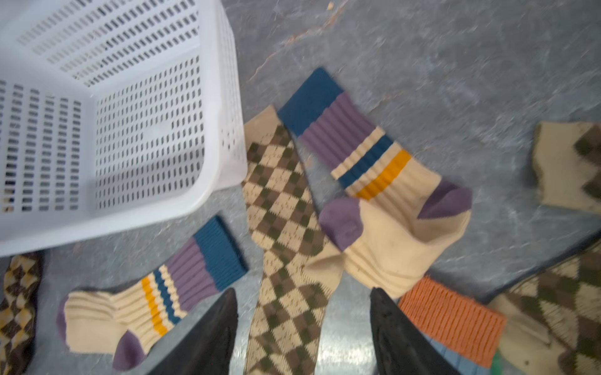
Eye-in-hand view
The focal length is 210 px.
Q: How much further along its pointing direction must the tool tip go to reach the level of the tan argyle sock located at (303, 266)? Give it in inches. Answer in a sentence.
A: Only counting the approach direction, the tan argyle sock located at (303, 266) is forward of the fingertip plane by 3.7 inches.
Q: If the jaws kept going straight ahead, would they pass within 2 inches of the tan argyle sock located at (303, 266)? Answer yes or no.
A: no
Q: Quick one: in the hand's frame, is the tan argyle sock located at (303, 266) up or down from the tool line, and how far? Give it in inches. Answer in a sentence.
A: The gripper's vertical error to the tan argyle sock located at (303, 266), expressed in its own frame, is 3.1 inches down.
